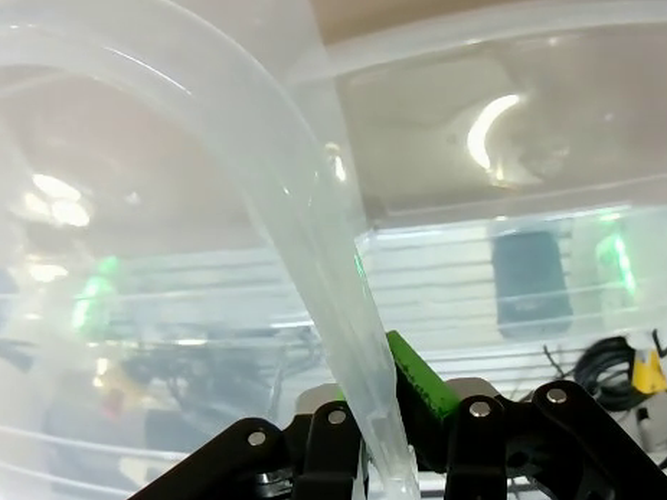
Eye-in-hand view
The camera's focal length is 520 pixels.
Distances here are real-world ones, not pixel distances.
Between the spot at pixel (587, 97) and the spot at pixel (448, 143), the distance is 10.0 centimetres.
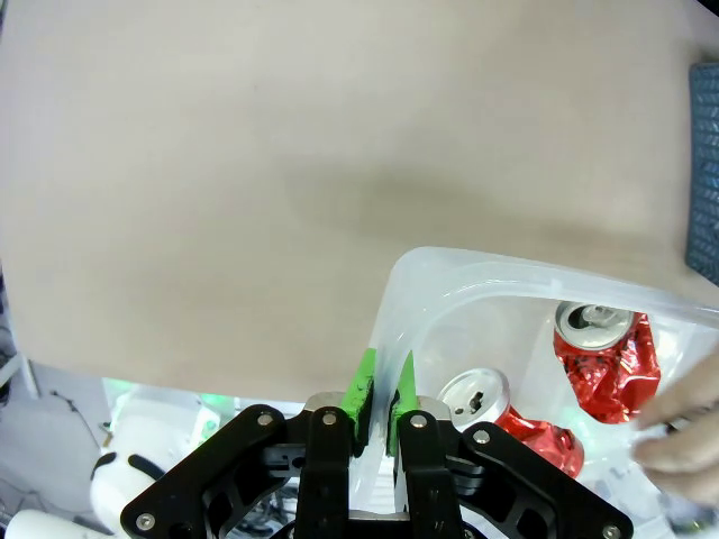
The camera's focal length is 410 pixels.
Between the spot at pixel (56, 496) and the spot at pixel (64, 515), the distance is 22.0 centimetres.
